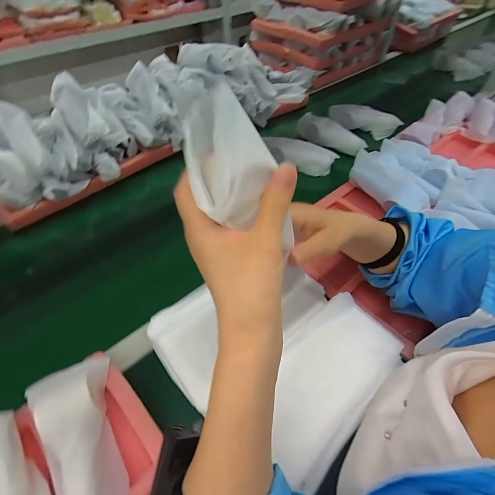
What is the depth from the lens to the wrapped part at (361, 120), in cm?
83.0
